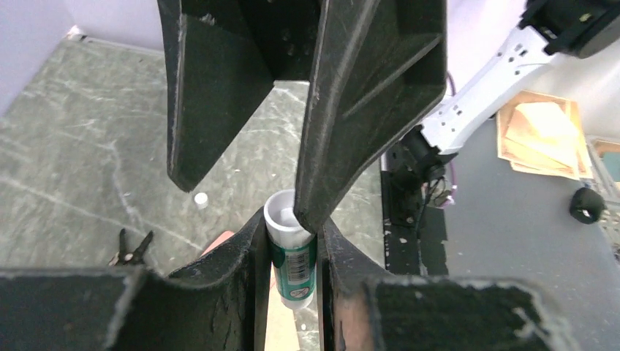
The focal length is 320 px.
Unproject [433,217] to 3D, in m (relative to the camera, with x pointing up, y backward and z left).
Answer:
(-0.078, -0.612, -0.243)

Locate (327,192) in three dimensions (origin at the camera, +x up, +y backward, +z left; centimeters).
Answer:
(-0.5, -9.6, -0.5)

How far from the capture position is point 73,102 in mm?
598

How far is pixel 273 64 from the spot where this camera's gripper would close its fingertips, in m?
0.08

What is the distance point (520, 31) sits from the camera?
15.13 inches

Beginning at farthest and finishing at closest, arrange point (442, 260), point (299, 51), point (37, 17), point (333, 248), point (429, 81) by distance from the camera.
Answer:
point (37, 17), point (442, 260), point (299, 51), point (429, 81), point (333, 248)

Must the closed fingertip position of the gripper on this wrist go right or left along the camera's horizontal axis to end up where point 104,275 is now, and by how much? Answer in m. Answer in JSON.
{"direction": "left", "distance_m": 0.016}

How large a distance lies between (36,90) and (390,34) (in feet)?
2.44

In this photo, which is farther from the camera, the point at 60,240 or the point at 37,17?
the point at 37,17

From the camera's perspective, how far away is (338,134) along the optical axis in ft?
0.30

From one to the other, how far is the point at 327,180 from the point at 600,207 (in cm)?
85.8

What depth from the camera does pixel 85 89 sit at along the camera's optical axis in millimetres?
618

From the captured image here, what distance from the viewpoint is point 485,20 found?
25.19 inches

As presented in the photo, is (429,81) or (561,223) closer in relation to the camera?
(429,81)

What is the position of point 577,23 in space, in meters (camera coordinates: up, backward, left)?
(0.168, -0.341, -0.292)

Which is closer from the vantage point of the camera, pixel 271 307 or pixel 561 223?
pixel 271 307

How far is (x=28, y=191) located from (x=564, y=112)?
117.7 cm

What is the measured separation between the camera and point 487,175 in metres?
0.70

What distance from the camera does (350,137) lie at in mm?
99

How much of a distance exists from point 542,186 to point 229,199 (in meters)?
0.69

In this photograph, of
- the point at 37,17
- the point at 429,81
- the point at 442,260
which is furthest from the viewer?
the point at 37,17

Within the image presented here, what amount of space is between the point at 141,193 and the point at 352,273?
1.778ft

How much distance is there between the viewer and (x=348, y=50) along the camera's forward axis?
83 mm

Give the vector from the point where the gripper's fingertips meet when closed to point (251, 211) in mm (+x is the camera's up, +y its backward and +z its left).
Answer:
(-42, -403, 94)

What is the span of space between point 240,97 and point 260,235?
0.250 ft

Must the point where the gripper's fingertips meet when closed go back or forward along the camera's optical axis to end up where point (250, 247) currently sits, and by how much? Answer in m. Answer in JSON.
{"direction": "back", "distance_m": 0.054}

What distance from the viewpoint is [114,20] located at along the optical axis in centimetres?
69.7
